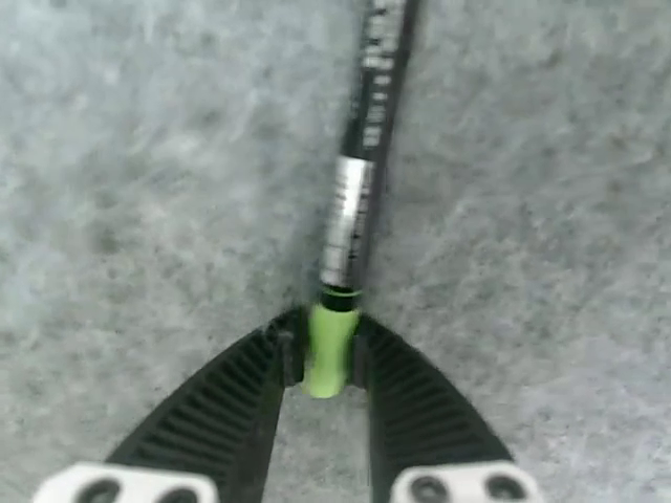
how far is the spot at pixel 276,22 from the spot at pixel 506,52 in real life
0.047m
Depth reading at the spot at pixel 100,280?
0.115m
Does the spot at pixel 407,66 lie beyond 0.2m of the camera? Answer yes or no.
no
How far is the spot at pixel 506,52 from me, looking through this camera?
0.097m
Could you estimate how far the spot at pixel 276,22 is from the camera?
0.094m
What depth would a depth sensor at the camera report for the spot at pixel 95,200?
0.107m
